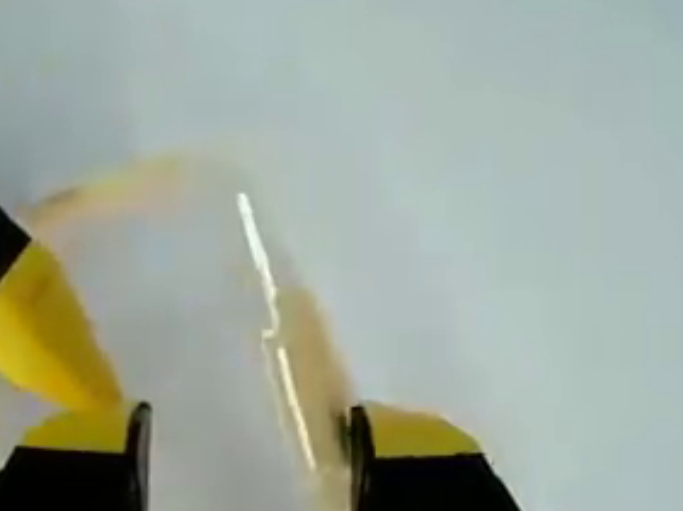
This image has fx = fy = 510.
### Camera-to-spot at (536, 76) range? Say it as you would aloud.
Two hundred fifty-five millimetres.

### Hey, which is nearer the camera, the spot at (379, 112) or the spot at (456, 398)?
The spot at (456, 398).

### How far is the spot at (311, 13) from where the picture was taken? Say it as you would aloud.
Two hundred ninety-three millimetres.

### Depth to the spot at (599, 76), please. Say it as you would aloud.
Two hundred fifty-one millimetres.

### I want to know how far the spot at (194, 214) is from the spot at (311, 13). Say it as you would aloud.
One hundred fifty millimetres.

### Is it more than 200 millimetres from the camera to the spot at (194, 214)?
Yes.

